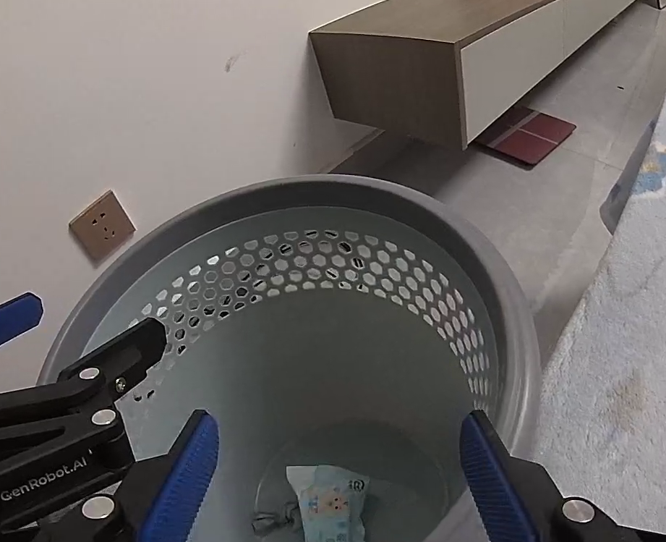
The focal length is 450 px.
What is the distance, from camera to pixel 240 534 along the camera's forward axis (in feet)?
1.133

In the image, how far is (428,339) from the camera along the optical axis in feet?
0.953

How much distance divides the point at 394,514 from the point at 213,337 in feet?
0.688

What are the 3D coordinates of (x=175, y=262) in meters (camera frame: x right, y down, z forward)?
(-0.109, -0.007, 0.296)

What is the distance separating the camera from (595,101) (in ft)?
3.749

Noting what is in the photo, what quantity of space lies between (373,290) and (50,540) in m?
0.270

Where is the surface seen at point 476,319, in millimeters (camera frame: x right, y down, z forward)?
(72, 24, 215)

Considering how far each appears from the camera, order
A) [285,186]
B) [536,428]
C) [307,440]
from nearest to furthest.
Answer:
[536,428] → [285,186] → [307,440]

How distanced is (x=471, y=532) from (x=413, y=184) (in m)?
0.949

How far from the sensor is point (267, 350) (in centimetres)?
36.0

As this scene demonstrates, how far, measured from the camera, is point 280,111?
82.4cm

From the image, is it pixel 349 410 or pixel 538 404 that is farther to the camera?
pixel 349 410

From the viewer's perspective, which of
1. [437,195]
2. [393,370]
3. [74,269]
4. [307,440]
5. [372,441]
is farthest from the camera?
[437,195]

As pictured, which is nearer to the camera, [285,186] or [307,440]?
[285,186]

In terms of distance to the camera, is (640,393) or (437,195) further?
(437,195)

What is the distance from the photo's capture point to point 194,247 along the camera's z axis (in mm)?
297

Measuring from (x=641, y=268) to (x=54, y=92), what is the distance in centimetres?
70.2

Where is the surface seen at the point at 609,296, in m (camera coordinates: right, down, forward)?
(0.138, 0.009, 0.192)

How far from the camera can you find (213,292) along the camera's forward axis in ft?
1.055

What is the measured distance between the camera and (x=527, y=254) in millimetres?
799

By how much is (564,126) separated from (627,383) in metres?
1.121

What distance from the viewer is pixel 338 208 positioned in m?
0.279

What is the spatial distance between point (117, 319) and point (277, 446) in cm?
22.1
